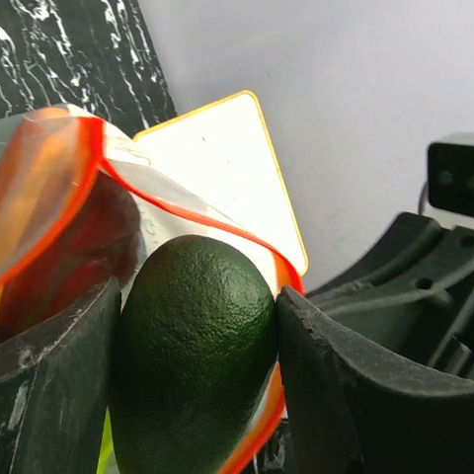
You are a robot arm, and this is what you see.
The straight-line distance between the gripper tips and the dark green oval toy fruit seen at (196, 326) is 3.3 cm.
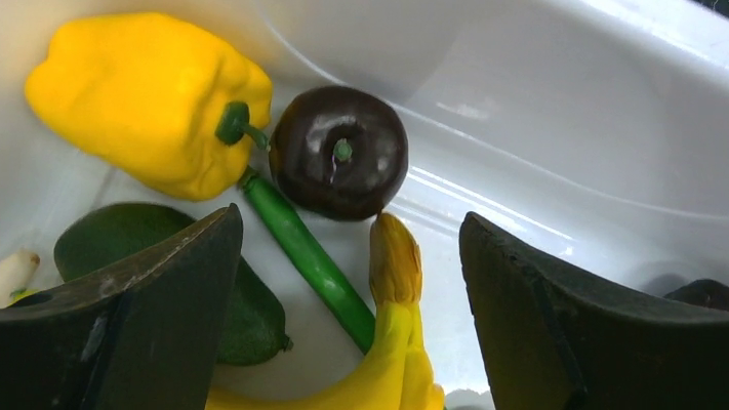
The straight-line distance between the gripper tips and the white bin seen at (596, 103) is 9.1 cm.
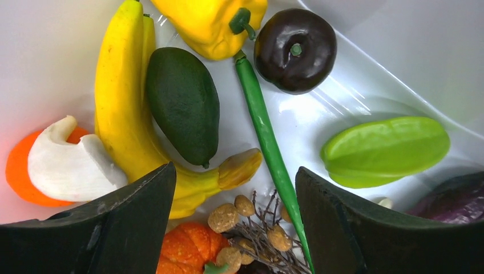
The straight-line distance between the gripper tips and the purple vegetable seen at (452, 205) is 18.6 cm.
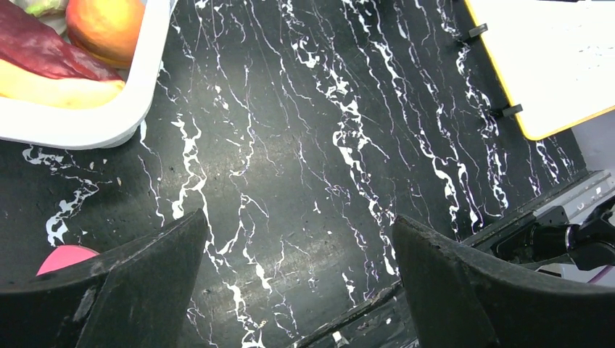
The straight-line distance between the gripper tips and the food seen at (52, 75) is 22.5 cm.
